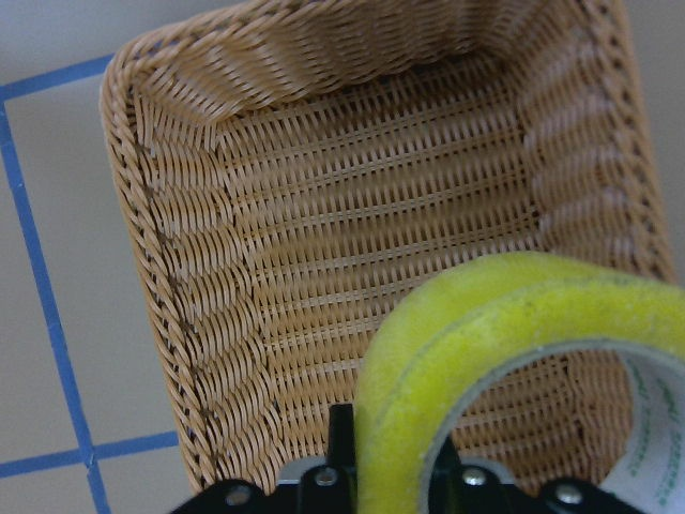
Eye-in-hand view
From the camera's point of view, is point [578, 428] more than 27 inches away? No.
Identify the one closer to the camera: point [604, 256] or point [453, 207]. Point [604, 256].
Verify: point [262, 136] has smaller depth from the camera than point [198, 438]. No.
i need the depth for point [653, 73]
(Unit: inches) Roughly is fine. 10 inches.
camera to point [272, 115] distance pls
(Unit: inches) Roughly is fine. 11 inches.
